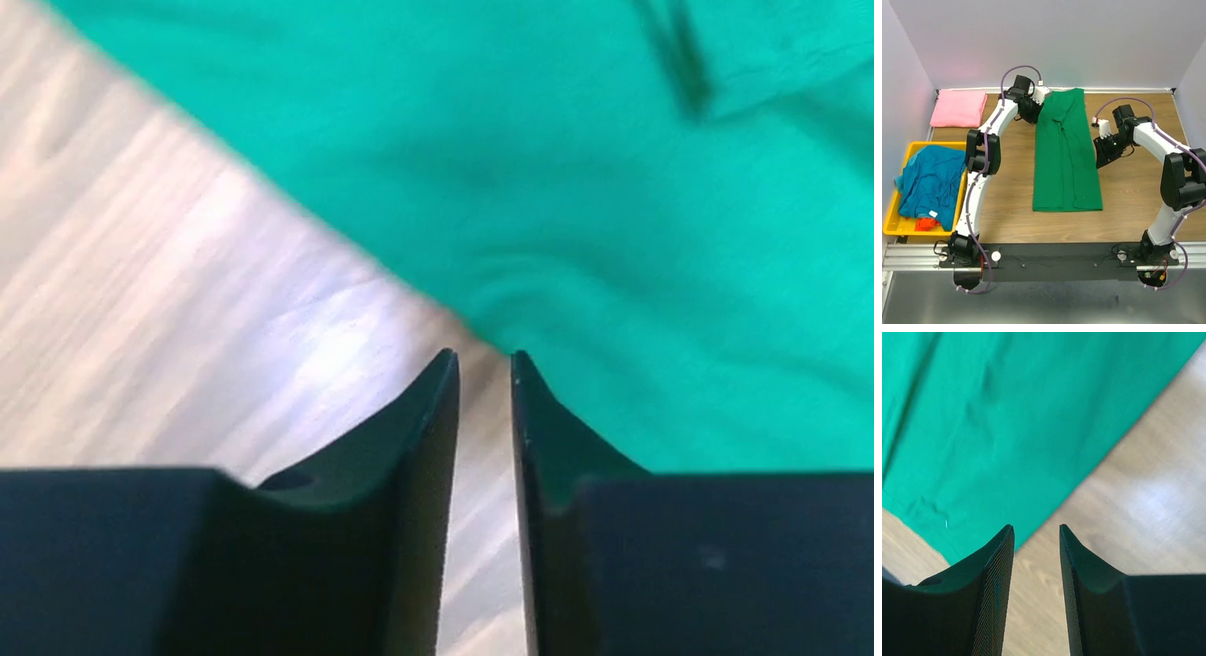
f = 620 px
Input: is the green t-shirt @ (708, 137) on the gripper's right side
Output: Yep
Input: Tell me whether the jaws would still fall short of the green t-shirt @ (708, 137) once pushed 8 centimetres along their axis.
Output: Nope
